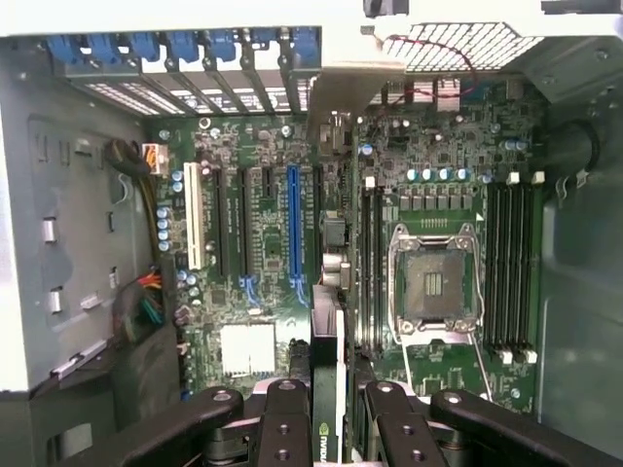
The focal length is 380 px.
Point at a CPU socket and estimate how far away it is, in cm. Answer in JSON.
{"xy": [433, 281], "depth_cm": 32.4}
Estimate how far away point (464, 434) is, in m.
0.094
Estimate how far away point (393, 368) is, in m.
0.331
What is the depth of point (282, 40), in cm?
19.8
